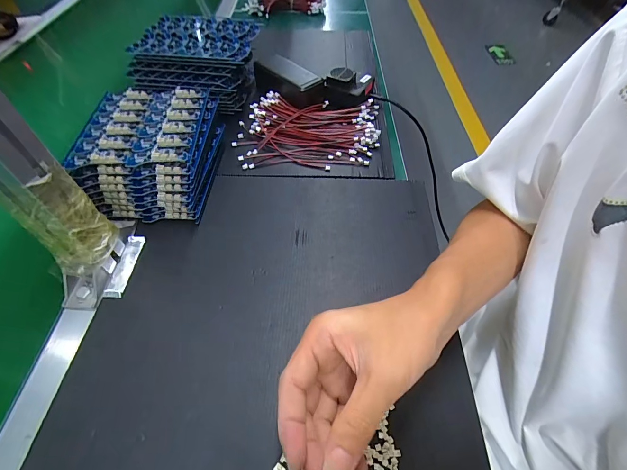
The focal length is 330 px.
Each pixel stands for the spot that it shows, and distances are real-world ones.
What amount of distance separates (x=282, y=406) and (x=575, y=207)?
0.256 meters

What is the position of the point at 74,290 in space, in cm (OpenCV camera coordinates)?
(-25.0, 5.8, 34.1)

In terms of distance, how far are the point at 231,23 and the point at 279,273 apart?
1.304ft

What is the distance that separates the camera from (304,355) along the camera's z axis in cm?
20.1

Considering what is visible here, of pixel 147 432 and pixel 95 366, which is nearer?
pixel 147 432

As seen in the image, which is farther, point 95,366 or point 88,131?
point 88,131

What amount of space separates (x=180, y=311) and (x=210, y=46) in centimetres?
37.2

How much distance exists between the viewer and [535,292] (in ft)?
0.965

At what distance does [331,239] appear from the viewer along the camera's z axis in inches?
15.37

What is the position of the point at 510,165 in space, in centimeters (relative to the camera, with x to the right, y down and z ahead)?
(18.3, -6.4, 30.3)

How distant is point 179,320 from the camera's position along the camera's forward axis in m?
0.324

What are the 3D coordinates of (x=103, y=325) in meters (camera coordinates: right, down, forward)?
(-0.206, 0.089, 0.321)

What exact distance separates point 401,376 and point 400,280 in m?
0.176

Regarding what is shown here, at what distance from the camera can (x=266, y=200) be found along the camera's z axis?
42.7 cm

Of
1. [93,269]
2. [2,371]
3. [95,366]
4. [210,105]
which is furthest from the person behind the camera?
[2,371]

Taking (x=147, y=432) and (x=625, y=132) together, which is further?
(x=147, y=432)

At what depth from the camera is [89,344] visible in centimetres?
31.1

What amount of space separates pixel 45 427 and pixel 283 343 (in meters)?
0.205

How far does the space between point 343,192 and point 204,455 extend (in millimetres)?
317

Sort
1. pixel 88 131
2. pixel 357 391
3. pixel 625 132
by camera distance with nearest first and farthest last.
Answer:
pixel 357 391
pixel 625 132
pixel 88 131

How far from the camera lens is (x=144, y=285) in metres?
0.347

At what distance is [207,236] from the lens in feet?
1.271

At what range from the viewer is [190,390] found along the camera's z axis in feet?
0.946
